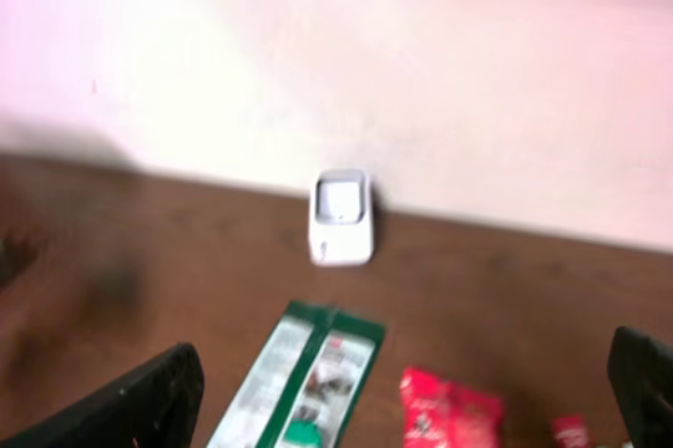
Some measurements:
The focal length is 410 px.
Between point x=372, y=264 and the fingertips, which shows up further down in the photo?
The fingertips are further down in the photo.
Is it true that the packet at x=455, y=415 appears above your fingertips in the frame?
No.
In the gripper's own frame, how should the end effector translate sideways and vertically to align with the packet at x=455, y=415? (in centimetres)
It's 6.2 centimetres right and 28.8 centimetres down in the gripper's frame.
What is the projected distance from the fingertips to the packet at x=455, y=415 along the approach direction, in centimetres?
It's 22.8 centimetres.
